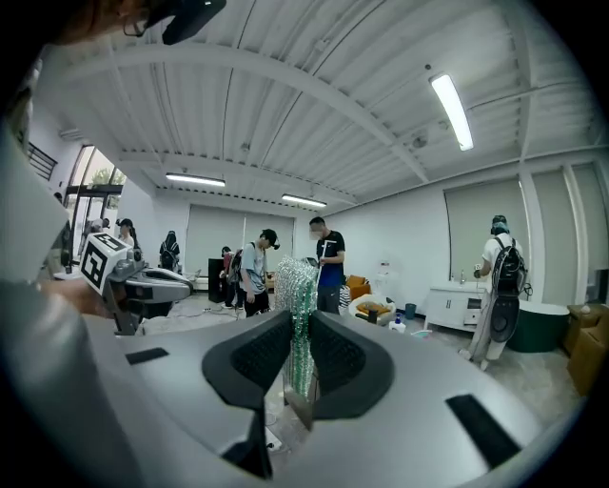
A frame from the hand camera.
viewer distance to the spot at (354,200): 381 centimetres.
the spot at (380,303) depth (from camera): 240 centimetres.
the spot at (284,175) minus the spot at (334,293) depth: 121 centimetres.
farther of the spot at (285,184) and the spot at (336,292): The spot at (285,184).
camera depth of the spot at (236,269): 171 centimetres.
